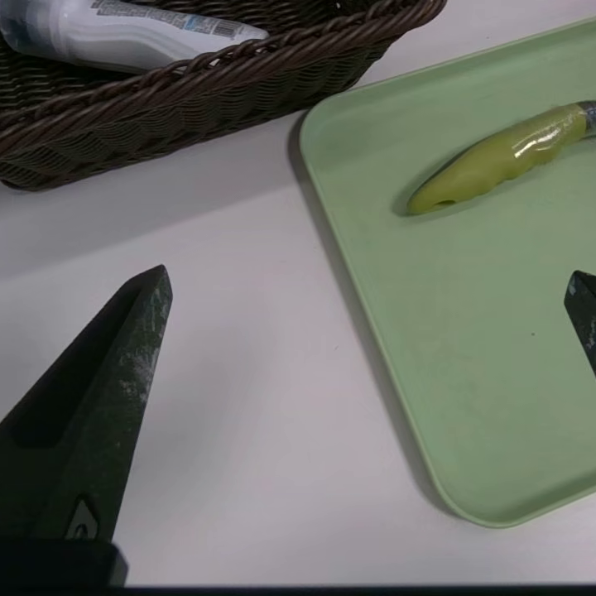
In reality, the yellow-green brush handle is 3 cm wide.
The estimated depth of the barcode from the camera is 30 cm.
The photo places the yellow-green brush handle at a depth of 31 cm.
